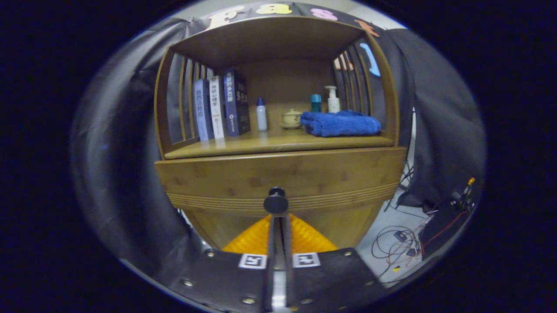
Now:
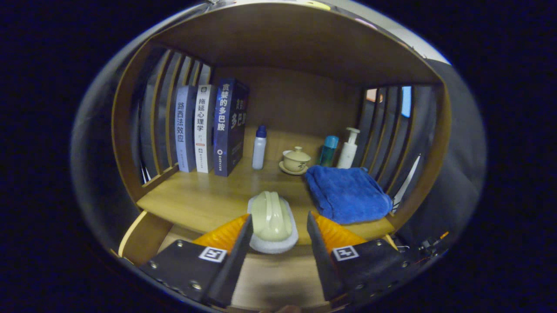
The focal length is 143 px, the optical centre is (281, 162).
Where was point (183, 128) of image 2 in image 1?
[202, 106]
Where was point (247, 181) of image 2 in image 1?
[256, 138]
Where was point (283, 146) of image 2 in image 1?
[281, 113]
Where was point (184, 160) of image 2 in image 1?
[204, 130]
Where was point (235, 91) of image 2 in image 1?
[236, 77]
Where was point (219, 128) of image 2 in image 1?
[229, 100]
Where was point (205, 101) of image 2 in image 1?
[215, 86]
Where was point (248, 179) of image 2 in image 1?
[257, 137]
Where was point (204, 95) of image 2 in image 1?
[215, 83]
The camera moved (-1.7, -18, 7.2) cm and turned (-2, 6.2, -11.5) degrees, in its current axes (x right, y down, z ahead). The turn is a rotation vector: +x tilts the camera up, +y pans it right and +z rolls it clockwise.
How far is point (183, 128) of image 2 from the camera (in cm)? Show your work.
Same point in image 1: (202, 106)
Lens distortion: too large to triangulate
Depth ≈ 26.7 cm
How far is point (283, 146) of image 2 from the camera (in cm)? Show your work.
Same point in image 1: (281, 113)
Lens distortion: too large to triangulate
Depth ≈ 47.5 cm
